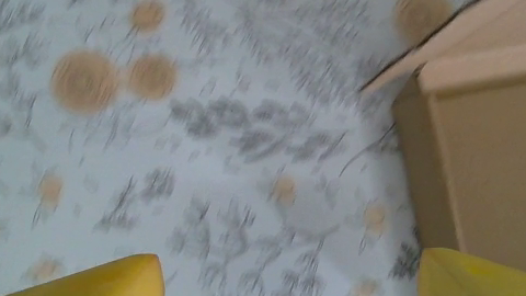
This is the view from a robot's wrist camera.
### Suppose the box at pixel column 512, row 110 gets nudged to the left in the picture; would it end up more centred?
Yes

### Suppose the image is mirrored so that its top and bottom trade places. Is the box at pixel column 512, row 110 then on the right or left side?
Right

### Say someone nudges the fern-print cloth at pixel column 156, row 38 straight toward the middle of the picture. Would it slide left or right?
Right

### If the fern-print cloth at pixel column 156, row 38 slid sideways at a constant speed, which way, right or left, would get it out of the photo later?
Right

